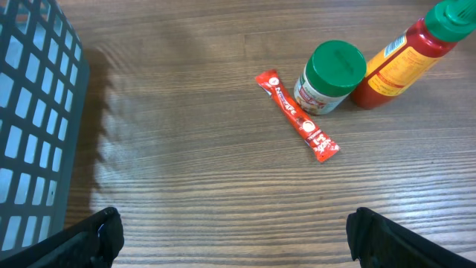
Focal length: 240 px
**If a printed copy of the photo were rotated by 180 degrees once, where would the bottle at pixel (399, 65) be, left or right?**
left

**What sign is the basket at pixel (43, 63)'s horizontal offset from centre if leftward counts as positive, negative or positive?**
positive

